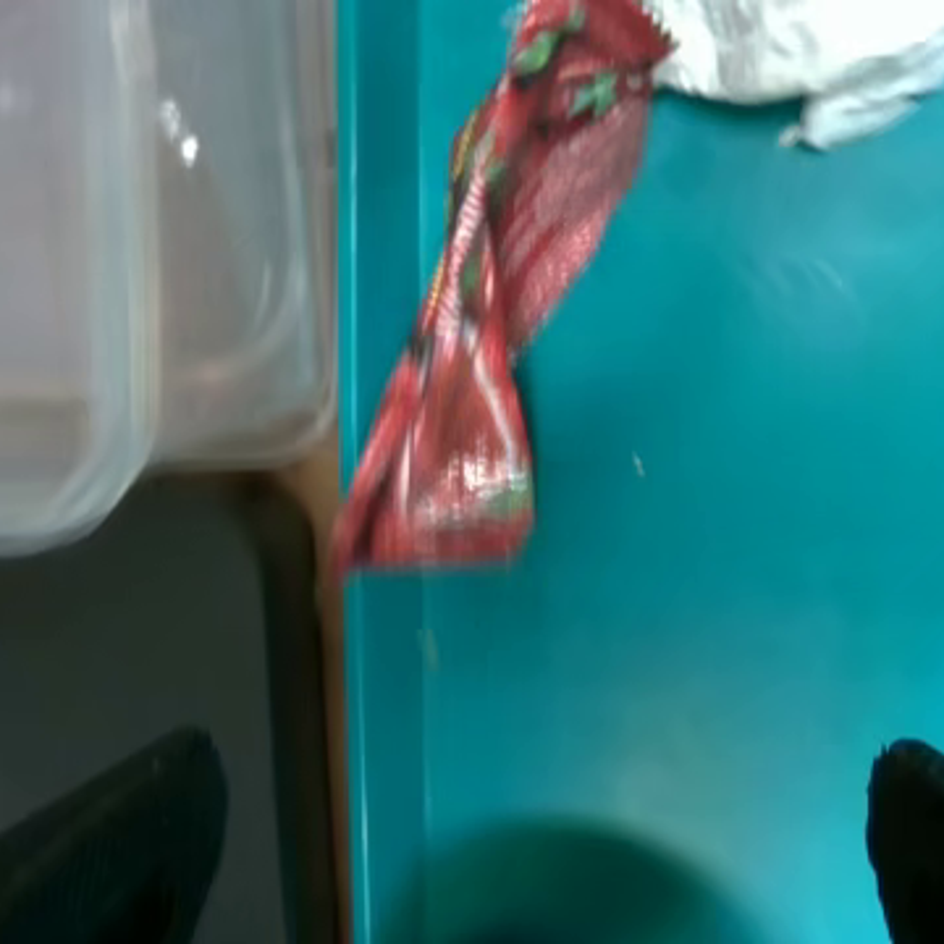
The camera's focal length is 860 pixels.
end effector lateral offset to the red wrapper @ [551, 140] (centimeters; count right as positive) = 0.1
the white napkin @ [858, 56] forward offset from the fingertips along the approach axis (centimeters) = 12.0
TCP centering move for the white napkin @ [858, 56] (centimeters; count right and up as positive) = (6.3, 7.3)
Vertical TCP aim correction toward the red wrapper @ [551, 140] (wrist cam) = up
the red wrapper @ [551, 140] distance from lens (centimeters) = 16.8
